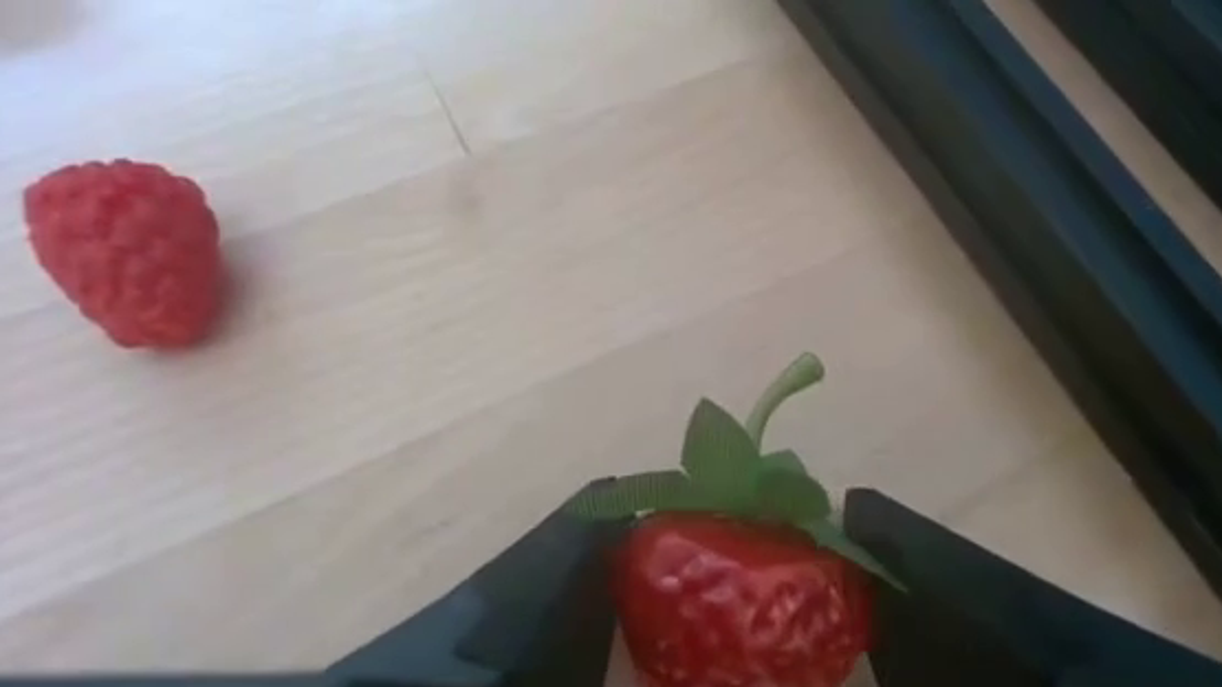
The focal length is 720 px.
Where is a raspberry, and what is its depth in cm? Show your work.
Pixel: (126, 247)
Opposite edges: (109, 161), (146, 347)
Apparent span = √((146 - 109)² + (347 - 161)²) = 190 px
Actual span ≈ 2.8 cm
Depth = focal length × actual span / apparent span = 720 × 2.8 / 190 = 10.6 cm
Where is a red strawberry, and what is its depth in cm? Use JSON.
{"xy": [743, 628], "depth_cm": 8.2}
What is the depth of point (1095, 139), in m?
0.12
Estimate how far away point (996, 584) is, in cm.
6.9
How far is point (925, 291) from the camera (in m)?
0.13
